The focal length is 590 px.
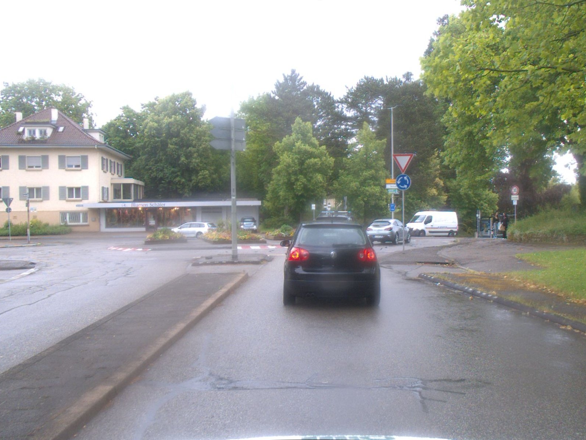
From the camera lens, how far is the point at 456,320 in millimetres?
8893

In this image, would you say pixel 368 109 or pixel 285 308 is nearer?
pixel 285 308

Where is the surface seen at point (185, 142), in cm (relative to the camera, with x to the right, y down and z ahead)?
(-1427, -986, 7940)

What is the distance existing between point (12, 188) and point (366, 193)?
1486 inches

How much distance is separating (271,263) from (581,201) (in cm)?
1947

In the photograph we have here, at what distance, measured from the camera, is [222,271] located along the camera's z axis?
1575 centimetres

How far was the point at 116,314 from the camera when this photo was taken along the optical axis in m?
8.89

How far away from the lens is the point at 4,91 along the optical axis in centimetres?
8059

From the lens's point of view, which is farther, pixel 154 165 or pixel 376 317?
pixel 154 165

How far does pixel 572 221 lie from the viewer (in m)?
26.7

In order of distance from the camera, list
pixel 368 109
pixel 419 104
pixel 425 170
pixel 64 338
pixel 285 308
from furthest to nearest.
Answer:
pixel 368 109 → pixel 419 104 → pixel 425 170 → pixel 285 308 → pixel 64 338

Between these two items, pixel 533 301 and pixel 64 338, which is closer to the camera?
pixel 64 338

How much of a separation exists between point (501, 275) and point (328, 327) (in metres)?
7.76

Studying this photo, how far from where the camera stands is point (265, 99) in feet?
260

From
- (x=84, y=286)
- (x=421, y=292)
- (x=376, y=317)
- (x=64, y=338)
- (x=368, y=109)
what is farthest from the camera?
(x=368, y=109)

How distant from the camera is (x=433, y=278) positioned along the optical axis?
14576mm

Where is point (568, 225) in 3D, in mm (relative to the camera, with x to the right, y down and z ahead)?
(12011, 223, 25261)

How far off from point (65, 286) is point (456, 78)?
1047 cm

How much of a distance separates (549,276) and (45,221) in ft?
201

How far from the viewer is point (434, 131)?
68.8 meters

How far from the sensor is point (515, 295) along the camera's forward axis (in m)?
10.6

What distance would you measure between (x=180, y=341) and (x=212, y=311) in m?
2.37

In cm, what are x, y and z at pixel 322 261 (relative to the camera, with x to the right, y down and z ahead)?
(48, 65, 979)
